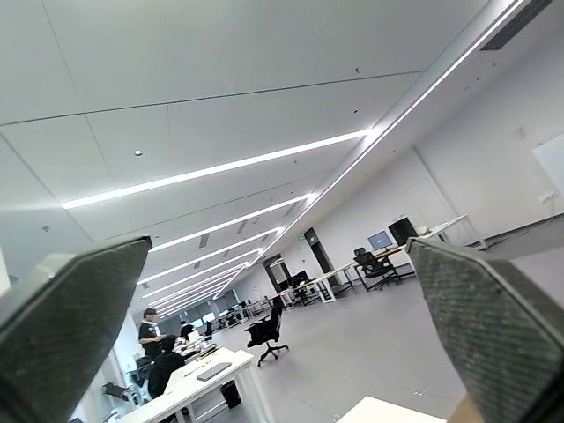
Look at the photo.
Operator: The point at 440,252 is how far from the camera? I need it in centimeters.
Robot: 7.5 centimeters.
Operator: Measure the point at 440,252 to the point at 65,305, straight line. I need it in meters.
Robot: 0.093 meters.
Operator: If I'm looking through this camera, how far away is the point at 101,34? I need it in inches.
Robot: 58.6 inches.
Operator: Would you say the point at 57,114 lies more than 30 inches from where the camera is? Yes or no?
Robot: Yes.
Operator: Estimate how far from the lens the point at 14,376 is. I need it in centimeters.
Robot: 4.7 centimeters.
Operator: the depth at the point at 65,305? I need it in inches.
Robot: 2.3 inches.
